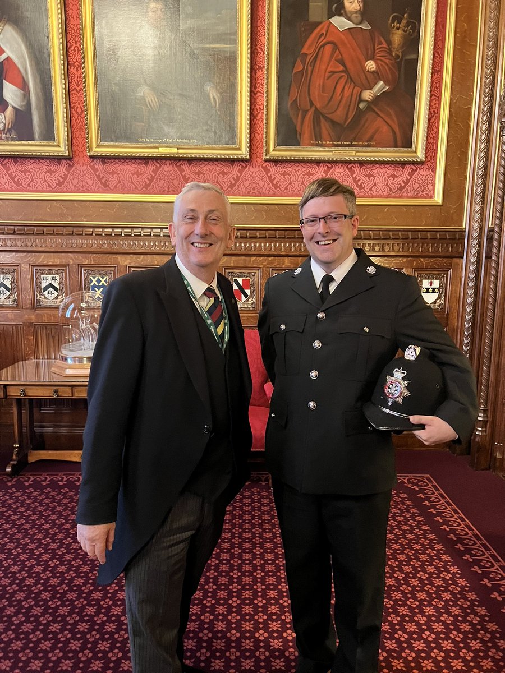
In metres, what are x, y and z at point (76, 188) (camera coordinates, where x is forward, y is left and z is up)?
(4.74, 1.83, 1.54)

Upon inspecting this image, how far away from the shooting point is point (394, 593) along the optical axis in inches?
108

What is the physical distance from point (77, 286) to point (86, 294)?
0.22 metres

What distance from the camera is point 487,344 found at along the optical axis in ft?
15.0

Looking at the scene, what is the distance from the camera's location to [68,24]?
4469 mm

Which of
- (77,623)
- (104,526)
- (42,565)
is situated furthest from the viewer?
(42,565)

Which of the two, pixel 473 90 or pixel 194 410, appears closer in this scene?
pixel 194 410

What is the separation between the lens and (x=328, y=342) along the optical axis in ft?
6.00

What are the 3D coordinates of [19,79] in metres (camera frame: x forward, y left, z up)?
(4.53, 2.30, 2.54)

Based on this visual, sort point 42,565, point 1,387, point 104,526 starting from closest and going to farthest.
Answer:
point 104,526 < point 42,565 < point 1,387

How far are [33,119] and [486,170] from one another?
4564 millimetres

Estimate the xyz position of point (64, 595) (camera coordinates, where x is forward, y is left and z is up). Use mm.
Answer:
(2705, 1108, -1528)

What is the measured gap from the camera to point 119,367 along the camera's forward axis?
152 cm

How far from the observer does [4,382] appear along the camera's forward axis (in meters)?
4.10

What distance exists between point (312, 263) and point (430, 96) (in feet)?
12.3

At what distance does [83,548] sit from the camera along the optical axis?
158 cm

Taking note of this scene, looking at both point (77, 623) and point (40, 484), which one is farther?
point (40, 484)

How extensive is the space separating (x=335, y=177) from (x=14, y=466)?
13.9 ft

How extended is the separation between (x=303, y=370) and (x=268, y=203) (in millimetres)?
3302

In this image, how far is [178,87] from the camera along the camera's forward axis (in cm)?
454

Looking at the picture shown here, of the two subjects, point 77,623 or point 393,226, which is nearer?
point 77,623

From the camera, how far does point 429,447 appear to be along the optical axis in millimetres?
5137

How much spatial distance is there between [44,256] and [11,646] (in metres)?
3.58
